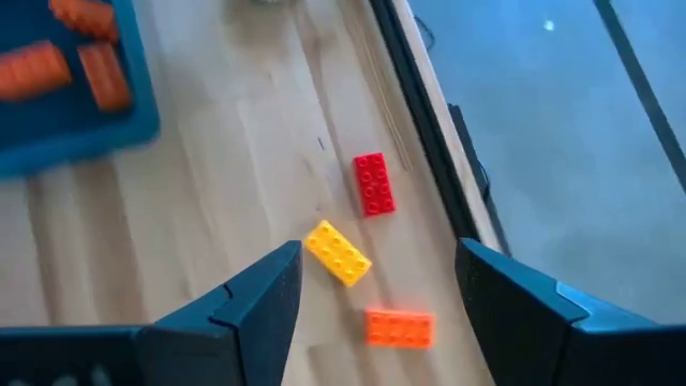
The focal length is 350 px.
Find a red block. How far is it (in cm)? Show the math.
Location: (370, 164)
Endpoints: (367, 155), (380, 214)
Size in the image = √((380 − 367)² + (214 − 155)²) = 60 px
Actual size ≈ 6.2 cm
Distance = focal length × actual size / size in the image = 350 × 6.2 / 60 = 36.2 cm
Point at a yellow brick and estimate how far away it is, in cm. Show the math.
Location: (346, 263)
Endpoints: (312, 230), (360, 276)
Size in the image = √((360 − 312)² + (276 − 230)²) = 66 px
Actual size ≈ 6.5 cm
Distance = focal length × actual size / size in the image = 350 × 6.5 / 66 = 34.5 cm
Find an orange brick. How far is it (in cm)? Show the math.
Location: (399, 328)
Endpoints: (367, 327), (433, 331)
Size in the image = √((433 − 367)² + (331 − 327)²) = 66 px
Actual size ≈ 6.5 cm
Distance = focal length × actual size / size in the image = 350 × 6.5 / 66 = 34.5 cm
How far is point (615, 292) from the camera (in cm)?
130.6
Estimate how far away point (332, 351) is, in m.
0.34
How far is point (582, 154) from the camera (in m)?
1.40
